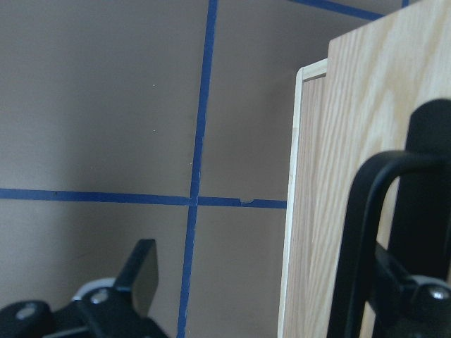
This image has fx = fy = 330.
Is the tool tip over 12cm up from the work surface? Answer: Yes.
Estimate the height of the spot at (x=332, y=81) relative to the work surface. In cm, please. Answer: Approximately 12.5cm.
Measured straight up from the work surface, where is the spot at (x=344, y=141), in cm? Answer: Approximately 14.7cm.
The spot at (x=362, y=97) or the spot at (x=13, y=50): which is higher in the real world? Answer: The spot at (x=362, y=97).
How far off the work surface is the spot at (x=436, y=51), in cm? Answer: Approximately 21.2cm.
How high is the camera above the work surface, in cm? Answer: Approximately 35.2cm.
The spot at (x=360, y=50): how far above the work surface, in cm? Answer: Approximately 15.4cm.
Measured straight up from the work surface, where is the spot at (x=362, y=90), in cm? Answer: Approximately 16.0cm.
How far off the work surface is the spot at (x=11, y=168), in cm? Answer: Approximately 0.0cm.
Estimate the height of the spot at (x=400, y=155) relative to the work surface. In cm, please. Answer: Approximately 24.6cm.
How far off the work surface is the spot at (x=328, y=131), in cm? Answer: Approximately 12.8cm.
